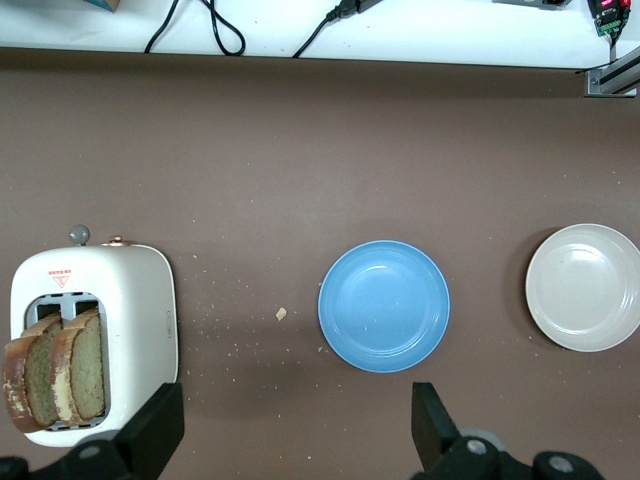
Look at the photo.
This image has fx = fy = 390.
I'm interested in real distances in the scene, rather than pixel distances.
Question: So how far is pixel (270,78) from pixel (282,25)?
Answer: 0.090 metres

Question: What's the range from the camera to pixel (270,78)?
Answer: 0.601 metres

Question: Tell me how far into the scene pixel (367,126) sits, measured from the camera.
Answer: 0.606 metres

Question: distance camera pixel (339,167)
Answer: 0.603 metres

